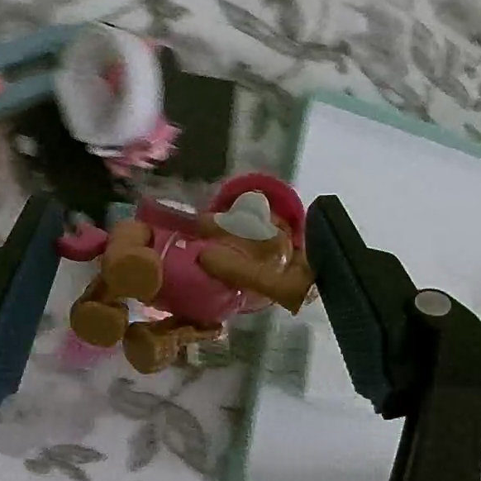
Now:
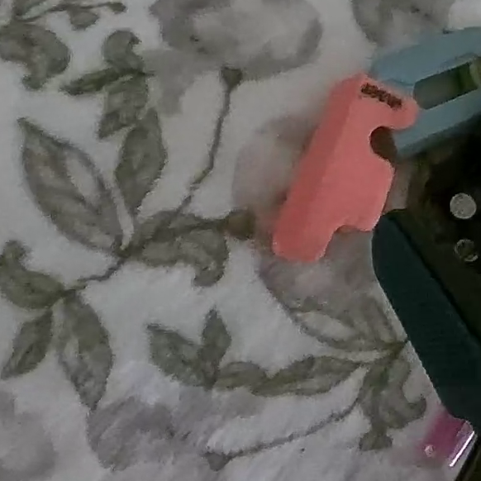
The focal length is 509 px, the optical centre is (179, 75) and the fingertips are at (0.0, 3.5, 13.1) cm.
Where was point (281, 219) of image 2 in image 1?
out of view
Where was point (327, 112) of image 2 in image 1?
out of view
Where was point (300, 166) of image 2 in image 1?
out of view
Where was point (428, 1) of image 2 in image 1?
[37, 10]
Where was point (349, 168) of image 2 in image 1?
out of view
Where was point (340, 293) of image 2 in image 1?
out of view
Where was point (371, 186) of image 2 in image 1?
out of view
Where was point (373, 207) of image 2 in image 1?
out of view
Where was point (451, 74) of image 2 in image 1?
[43, 59]
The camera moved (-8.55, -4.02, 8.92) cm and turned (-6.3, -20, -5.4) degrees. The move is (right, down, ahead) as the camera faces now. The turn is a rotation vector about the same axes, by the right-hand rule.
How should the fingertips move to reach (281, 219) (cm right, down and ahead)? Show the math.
Match in image 1: out of view, so can't triangulate
Depth ≈ 16.3 cm
Right of the camera ≈ 3.4 cm
Down from the camera ≈ 4.8 cm
From the fingertips = (right, down, depth) − fingertips = (3.4, 4.8, 16.3) − (0.0, 3.5, 13.1) = (3.4, 1.3, 3.2) cm
Between the fingers? no
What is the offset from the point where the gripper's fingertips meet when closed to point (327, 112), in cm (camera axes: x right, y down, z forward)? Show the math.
Match in image 1: out of view, so can't triangulate
Depth ≈ 17.4 cm
Right of the camera = (x − centre x) × depth / focal length = (327 − 179) × 17.4 / 509 = 5.1 cm
Down from the camera = (y − centre y) × depth / focal length = (112 − 75) × 17.4 / 509 = 1.3 cm
From the fingertips = (right, down, depth) − fingertips = (5.1, 1.3, 17.4) − (0.0, 3.5, 13.1) = (5.1, -2.2, 4.3) cm
Between the fingers? no
